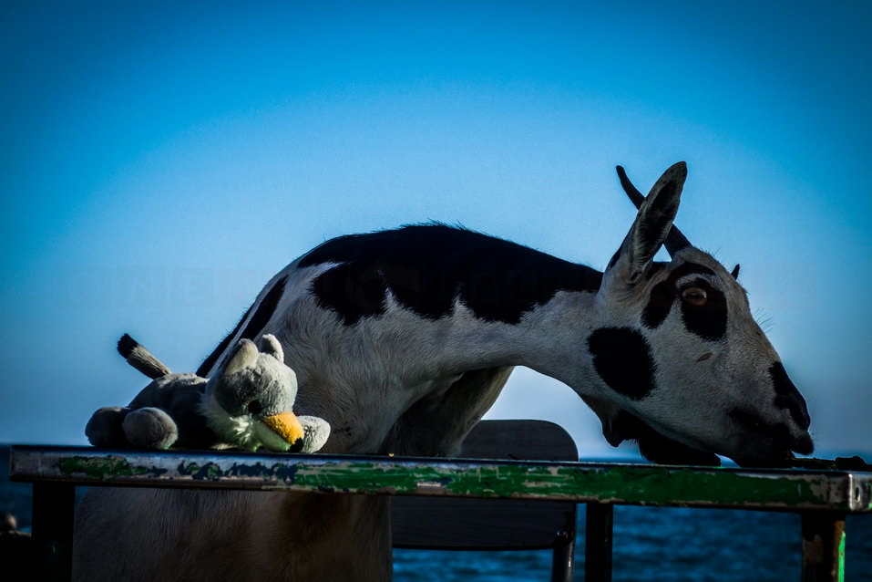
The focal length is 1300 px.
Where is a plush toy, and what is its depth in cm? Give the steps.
Position in the image: (212, 405)
Endpoints: (92, 416), (323, 420)
Size in the image = √((323 - 92)² + (420 - 416)²) = 231 px
Physical size ≈ 22.0 cm
Depth = focal length · physical size / size in the image = 1300 · 22.0 / 231 = 123.8 cm
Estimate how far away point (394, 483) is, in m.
1.037
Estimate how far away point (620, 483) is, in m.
1.027
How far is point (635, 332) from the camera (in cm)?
155.9
